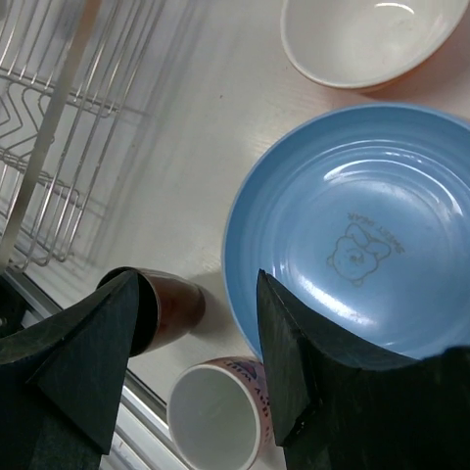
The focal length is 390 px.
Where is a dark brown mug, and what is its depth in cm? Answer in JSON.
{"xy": [172, 304], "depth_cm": 29.1}
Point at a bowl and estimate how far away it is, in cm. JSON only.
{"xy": [354, 44], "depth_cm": 30.4}
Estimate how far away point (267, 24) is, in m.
0.346
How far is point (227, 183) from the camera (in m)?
0.351
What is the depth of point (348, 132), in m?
0.270
